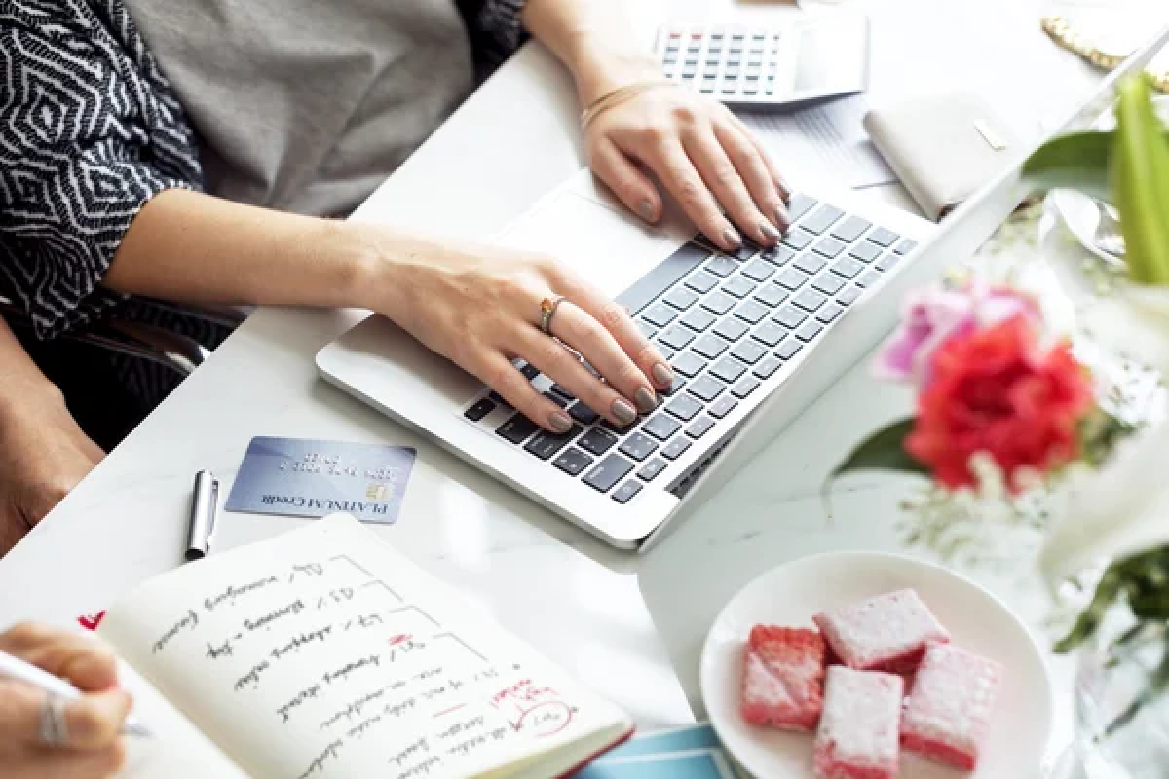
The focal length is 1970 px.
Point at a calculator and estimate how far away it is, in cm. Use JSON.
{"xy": [770, 59], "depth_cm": 123.4}
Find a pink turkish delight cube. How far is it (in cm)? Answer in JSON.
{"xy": [881, 631], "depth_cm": 85.3}
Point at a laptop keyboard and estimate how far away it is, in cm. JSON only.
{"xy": [710, 343], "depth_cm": 103.4}
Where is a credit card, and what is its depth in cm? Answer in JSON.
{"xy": [322, 480], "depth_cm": 98.2}
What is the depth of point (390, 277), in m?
1.052
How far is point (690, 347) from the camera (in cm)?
103.4
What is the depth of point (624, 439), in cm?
98.0
